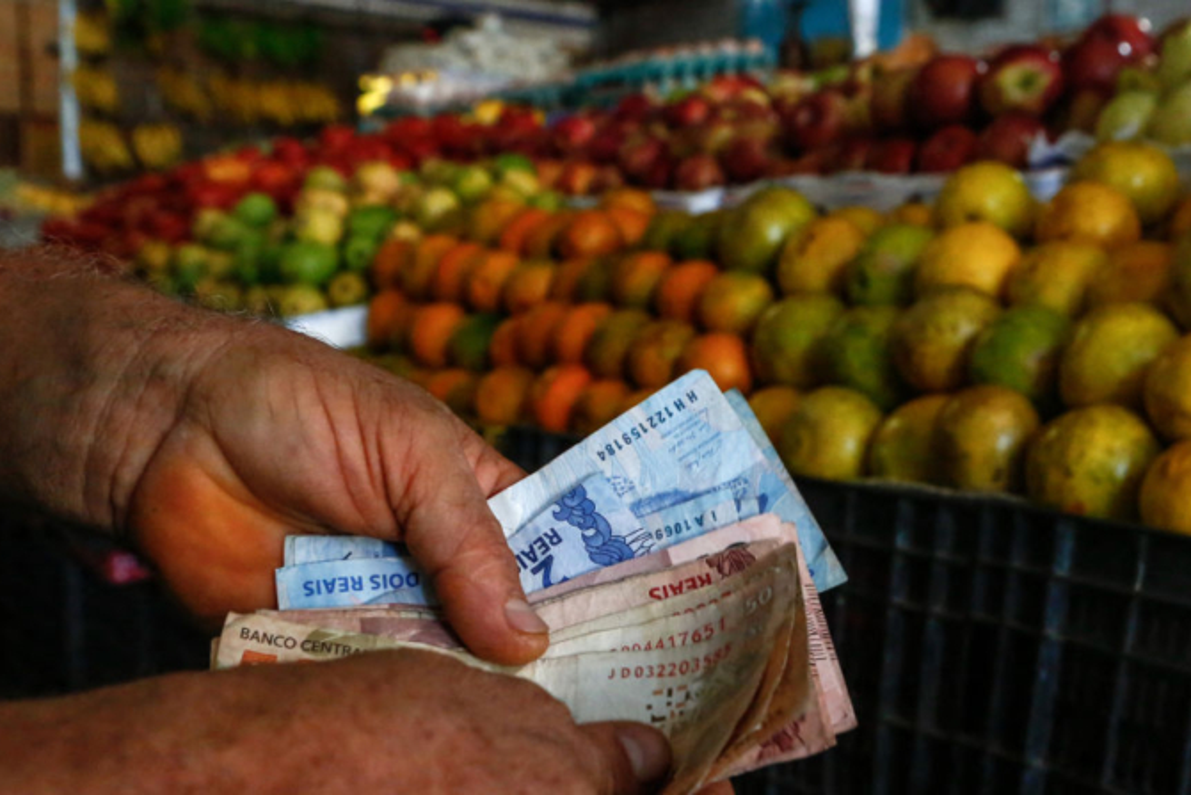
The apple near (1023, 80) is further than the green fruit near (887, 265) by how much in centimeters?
23.7 cm farther.
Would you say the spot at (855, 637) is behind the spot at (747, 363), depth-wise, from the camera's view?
No
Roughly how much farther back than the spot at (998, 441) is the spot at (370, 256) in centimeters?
Close to 69.7 cm.
